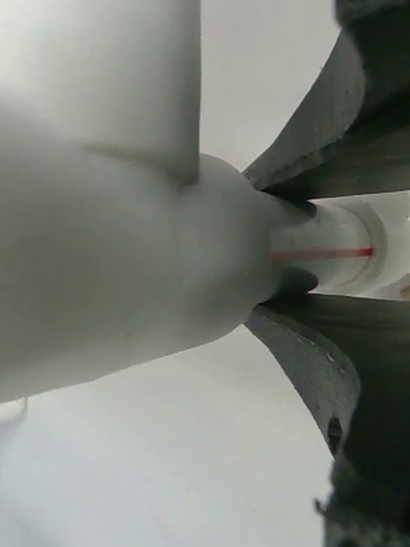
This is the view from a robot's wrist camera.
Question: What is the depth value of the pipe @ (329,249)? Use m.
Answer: 0.132 m

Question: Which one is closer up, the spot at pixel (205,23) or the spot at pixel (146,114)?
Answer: the spot at pixel (146,114)

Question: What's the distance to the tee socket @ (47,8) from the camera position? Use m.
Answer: 0.063 m

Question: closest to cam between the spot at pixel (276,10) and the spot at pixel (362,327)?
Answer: the spot at pixel (362,327)

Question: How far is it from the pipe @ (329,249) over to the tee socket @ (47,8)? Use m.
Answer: 0.090 m

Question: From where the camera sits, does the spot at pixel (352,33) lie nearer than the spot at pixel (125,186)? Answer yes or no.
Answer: yes

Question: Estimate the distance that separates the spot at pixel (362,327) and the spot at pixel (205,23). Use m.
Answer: 0.349 m

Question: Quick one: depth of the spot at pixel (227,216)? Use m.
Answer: 0.092 m

